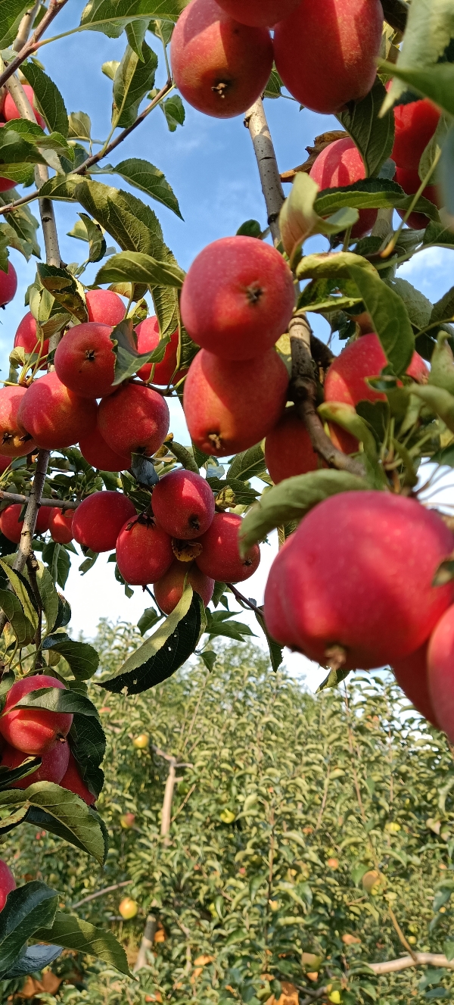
The ripe red apple located at 237,298 and the green leaf located at 294,501: distance in cm? Round it.
10 cm
Give the depth of the ripe red apple located at 237,298 relative to the camera. [cm] Round it.
40 cm
Depth reading at the green leaf located at 294,501 in cm? Round it.
36 cm
